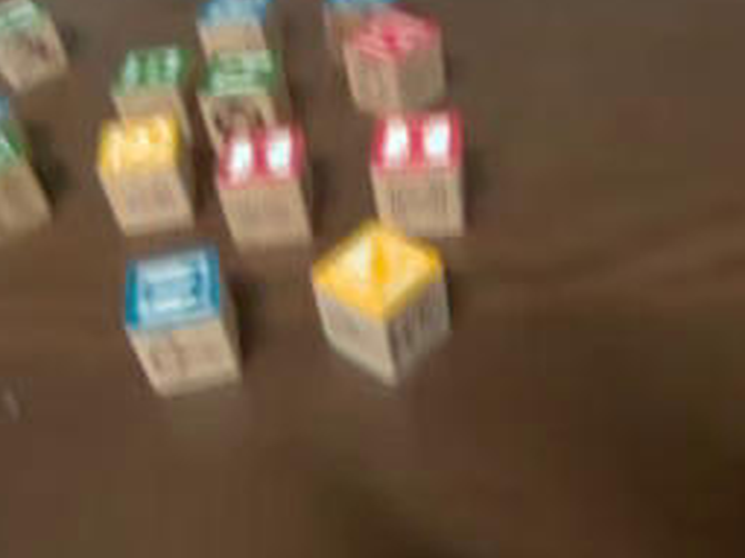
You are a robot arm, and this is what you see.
Q: Which would a vertical shutter slit moving right-to-left across the frame expose last, the yellow block seen at (x=381, y=267) or the blue block seen at (x=173, y=281)?
A: the blue block
Q: Cropping away the half of the image with the blue block seen at (x=173, y=281), which half would be kept, right or left?
A: right
